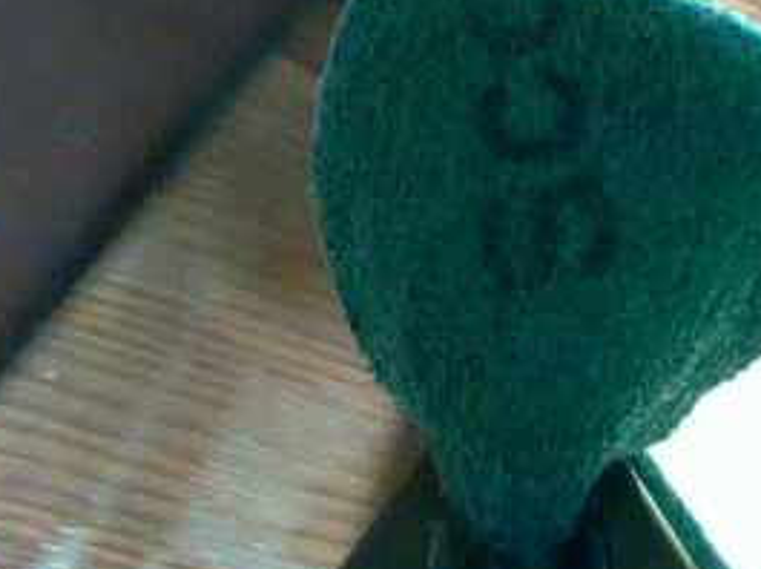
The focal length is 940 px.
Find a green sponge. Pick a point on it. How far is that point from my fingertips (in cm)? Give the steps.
Where the fingertips would meet: at (509, 495), depth ≈ 9.5 cm
Green sponge: at (610, 182), depth ≈ 7.8 cm
Forward = object depth − fingertip depth = 7.8 − 9.5 = -1.7 cm
Right of the fingertips ≈ 0.9 cm
Down from the fingertips ≈ -3.2 cm
Straight-line distance = √(forward² + right² + down²) = √((-1.7)² + 0.9² + (-3.2)²) = 3.7 cm
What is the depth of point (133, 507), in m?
0.185
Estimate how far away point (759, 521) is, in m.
0.238
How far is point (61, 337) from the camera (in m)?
0.185
